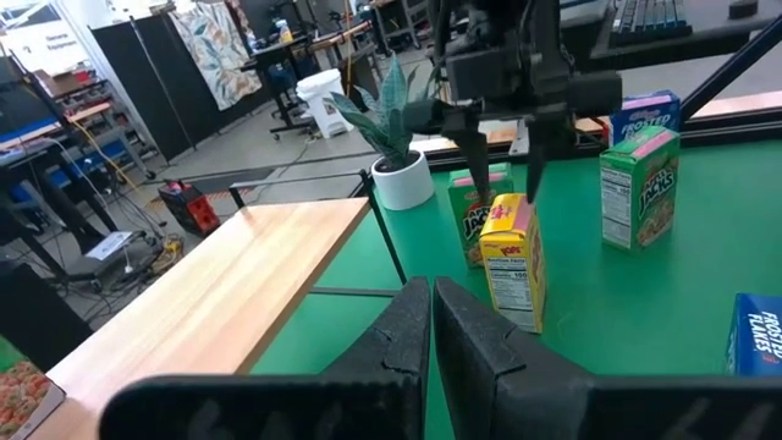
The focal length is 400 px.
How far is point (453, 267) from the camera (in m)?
0.527
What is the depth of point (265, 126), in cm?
547.4
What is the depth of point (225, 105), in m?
5.766
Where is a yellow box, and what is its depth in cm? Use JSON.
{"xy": [511, 245], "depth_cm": 34.7}
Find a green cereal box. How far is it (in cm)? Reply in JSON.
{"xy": [639, 164], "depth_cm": 39.5}
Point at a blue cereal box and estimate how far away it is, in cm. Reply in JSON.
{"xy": [650, 109], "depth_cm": 49.1}
